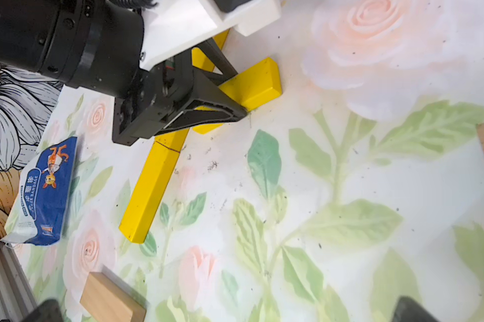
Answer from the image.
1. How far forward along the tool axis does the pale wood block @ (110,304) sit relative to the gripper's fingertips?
In the pointing direction, the distance still to close between the jaws and the pale wood block @ (110,304) is 14.5 centimetres.
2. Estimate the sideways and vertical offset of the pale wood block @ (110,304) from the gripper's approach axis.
In the end effector's frame, pointing the fingers straight at the pale wood block @ (110,304) calls for a shift of 11.0 centimetres left and 19.6 centimetres down.
